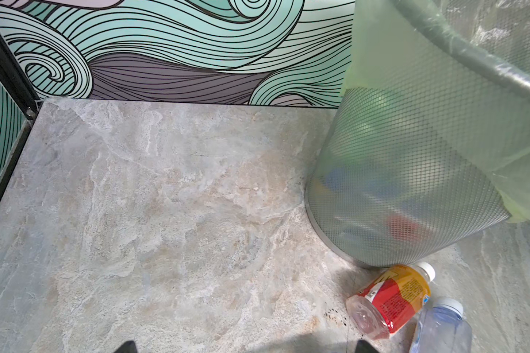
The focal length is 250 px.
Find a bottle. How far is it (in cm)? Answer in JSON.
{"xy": [383, 305], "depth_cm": 30.1}
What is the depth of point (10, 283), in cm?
30.4
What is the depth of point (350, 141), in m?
0.27
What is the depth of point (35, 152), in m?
0.40
